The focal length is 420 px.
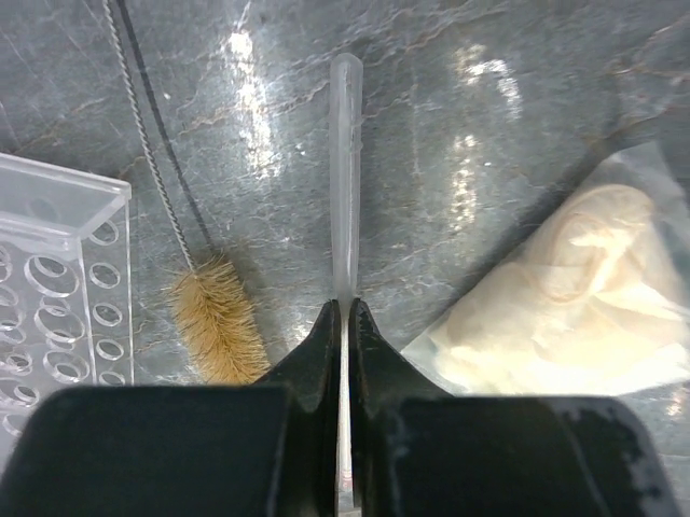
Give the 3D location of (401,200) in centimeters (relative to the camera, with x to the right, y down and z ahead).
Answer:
(1.7, -2.0, 14.1)

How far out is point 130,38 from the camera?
0.12 metres

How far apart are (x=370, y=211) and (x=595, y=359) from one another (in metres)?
0.09

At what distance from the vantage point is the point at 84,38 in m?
0.12

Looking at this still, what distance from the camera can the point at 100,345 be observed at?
176mm

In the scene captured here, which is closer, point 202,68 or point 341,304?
point 202,68

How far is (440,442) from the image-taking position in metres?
0.03

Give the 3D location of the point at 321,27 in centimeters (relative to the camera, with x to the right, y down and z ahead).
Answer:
(-0.8, -6.4, 11.5)

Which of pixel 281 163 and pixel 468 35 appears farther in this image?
pixel 281 163

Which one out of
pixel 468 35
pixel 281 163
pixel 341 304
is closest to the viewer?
pixel 468 35

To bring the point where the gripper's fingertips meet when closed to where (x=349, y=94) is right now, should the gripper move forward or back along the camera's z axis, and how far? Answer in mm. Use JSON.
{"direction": "back", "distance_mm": 26}

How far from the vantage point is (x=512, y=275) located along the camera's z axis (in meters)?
0.14

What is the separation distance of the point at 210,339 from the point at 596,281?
0.13 m

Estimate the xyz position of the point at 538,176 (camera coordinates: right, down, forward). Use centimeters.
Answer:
(6.1, -2.7, 13.6)

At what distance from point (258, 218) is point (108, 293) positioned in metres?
0.07

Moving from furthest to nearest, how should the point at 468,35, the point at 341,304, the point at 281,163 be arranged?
the point at 341,304 → the point at 281,163 → the point at 468,35

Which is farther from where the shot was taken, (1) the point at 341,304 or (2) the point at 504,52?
(1) the point at 341,304

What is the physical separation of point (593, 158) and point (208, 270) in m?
0.13

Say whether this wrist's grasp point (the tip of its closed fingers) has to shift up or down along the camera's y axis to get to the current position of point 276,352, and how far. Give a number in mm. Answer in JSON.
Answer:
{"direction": "down", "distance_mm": 21}

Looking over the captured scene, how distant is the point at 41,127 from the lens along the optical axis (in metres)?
0.13

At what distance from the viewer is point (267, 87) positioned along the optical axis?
0.405 ft

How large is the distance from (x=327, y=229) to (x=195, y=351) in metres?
0.07

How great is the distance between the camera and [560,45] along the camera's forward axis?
4.56 inches

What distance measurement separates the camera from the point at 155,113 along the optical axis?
0.420 ft

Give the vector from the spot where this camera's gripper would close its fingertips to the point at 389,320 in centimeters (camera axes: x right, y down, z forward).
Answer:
(1.7, 0.5, 1.9)

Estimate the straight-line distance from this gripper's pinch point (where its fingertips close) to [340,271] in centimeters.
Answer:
1.5

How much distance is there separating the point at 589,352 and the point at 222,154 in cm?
14.0
